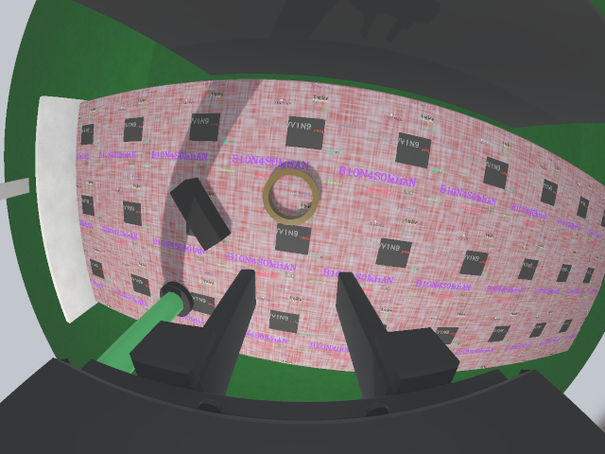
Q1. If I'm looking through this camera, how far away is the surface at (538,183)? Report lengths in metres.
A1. around 0.365 metres

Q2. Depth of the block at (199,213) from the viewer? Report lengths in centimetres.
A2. around 41.0 centimetres

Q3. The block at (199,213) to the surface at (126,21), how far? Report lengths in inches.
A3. around 29.3 inches

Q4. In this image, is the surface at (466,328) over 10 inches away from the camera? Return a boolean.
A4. true

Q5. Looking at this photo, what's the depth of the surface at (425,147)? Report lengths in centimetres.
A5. around 38.6 centimetres

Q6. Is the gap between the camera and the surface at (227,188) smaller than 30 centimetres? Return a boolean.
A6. false

